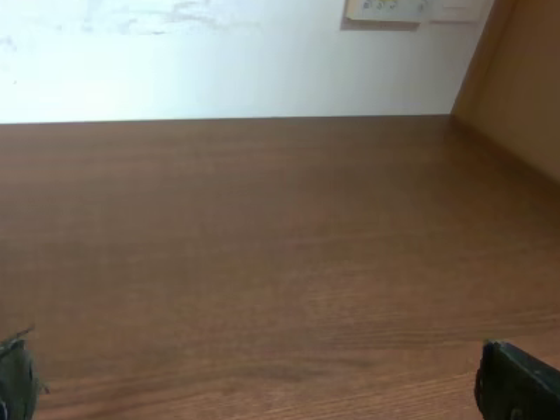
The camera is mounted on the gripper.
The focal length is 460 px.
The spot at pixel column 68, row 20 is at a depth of 50.6 centimetres.
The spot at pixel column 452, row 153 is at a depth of 63.1 centimetres.
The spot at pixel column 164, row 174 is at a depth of 49.1 centimetres.
